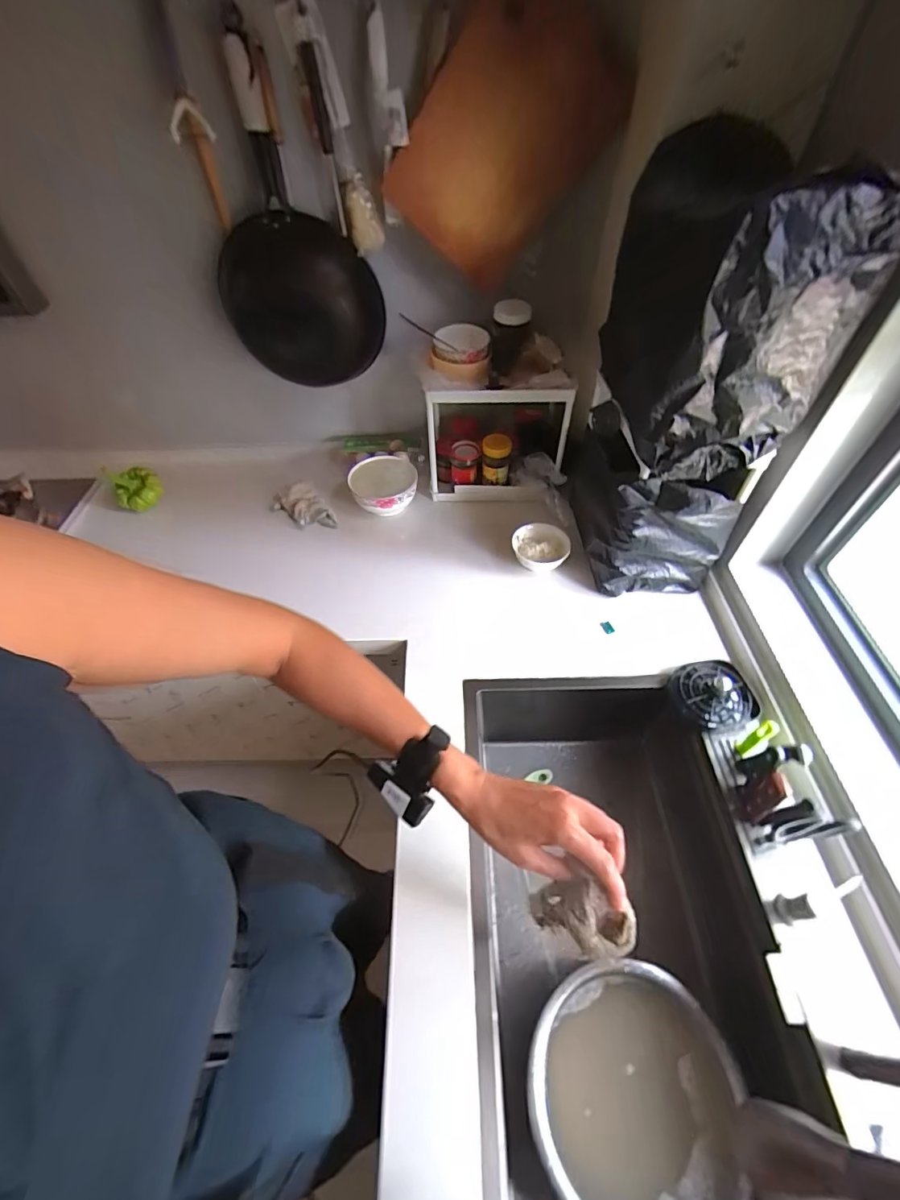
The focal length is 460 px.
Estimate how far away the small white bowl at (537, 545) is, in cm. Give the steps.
Edge pixels: (511, 546), (571, 546)
Actual span ≈ 12.4 cm
Span in the image = 571 - 511 = 60 px
Distance = focal length * actual span / span in the image = 460 * 12.4 / 60 = 95.1 cm
